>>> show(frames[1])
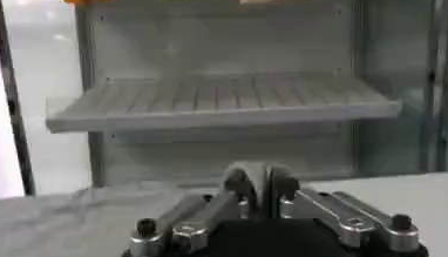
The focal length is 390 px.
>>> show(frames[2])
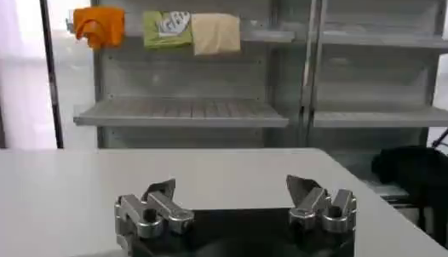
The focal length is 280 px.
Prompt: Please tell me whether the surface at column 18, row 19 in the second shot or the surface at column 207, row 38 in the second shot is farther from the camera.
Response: I think the surface at column 18, row 19 in the second shot.

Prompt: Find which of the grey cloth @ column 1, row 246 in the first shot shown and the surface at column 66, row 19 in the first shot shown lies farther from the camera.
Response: The surface at column 66, row 19 in the first shot shown is farther.

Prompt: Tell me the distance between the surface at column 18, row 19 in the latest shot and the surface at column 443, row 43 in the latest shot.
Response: The distance is about 2.22 m.

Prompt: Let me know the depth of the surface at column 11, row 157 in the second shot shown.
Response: Looks like 0.58 m.

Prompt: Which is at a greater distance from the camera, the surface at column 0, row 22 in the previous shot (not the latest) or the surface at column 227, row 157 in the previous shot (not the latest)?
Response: That would be the surface at column 227, row 157 in the previous shot (not the latest).

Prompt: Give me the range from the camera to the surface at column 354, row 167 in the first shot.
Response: Approximately 1.38 m.

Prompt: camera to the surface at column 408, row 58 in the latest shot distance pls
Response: The surface at column 408, row 58 in the latest shot sits about 1.60 m away.

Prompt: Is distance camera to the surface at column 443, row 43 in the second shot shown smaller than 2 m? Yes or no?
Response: yes

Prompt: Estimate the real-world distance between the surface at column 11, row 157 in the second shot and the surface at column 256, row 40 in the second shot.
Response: Estimated: 0.91 m.

